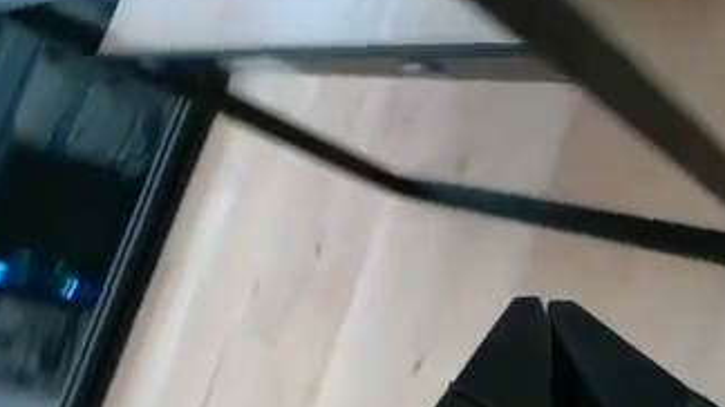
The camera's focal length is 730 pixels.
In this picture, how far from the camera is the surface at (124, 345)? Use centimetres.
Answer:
About 51.1 cm from the camera.
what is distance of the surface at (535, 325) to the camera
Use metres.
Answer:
Approximately 0.091 m.
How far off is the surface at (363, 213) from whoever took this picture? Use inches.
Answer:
14.3 in.
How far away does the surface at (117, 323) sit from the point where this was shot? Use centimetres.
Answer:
Roughly 52.3 cm.
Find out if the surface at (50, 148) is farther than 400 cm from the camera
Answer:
no
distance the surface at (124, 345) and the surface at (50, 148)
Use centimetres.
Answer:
Around 199.9 cm.
